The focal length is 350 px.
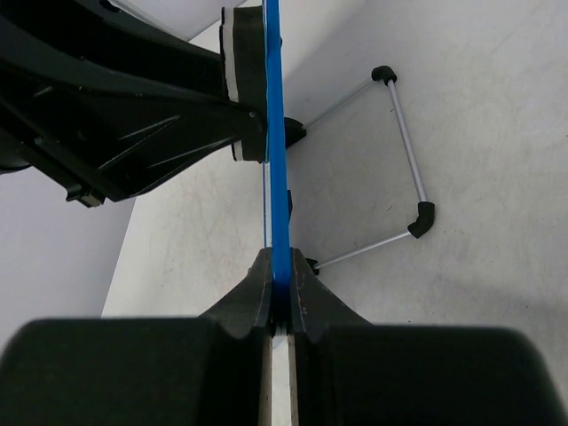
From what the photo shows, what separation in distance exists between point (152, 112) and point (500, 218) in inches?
7.97

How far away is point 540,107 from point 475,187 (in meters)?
0.058

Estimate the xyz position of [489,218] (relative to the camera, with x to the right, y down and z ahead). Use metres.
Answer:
(0.126, 0.001, 0.211)

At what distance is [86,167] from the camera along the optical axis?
0.160 metres

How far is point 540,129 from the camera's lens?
203mm

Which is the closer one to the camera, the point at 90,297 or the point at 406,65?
the point at 406,65

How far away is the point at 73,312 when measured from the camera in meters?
0.714

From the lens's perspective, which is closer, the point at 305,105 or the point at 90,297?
the point at 305,105

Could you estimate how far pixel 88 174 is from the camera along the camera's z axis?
0.163m

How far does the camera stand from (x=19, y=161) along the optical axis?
18.4 cm

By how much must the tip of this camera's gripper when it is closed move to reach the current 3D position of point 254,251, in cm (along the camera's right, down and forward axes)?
(-3.2, 1.9, 22.8)

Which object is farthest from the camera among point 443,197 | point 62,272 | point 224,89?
point 62,272

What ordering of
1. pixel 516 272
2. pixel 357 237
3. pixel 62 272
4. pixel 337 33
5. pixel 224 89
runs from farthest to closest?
pixel 62 272 → pixel 337 33 → pixel 357 237 → pixel 516 272 → pixel 224 89

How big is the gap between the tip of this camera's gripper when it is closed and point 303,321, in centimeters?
7.5

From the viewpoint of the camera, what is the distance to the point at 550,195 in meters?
0.191

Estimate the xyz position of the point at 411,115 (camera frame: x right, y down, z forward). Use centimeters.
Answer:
(10.0, -8.0, 27.2)

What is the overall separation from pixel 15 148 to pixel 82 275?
0.657 m

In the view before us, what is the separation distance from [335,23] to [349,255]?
26.0 centimetres

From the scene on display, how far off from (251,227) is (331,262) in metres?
0.130

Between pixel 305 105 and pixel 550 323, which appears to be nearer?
pixel 550 323

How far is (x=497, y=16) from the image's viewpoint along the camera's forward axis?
0.241m

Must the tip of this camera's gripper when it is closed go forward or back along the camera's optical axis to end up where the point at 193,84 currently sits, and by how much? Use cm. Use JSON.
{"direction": "forward", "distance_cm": 3.9}

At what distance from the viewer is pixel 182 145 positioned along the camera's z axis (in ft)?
0.572

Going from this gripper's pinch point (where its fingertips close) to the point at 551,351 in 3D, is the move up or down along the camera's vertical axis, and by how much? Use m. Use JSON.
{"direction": "down", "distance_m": 0.051}

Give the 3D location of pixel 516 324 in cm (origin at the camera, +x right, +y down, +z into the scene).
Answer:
(12.7, 5.9, 18.9)

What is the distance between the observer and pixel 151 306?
0.540 m

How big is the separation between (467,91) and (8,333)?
826mm
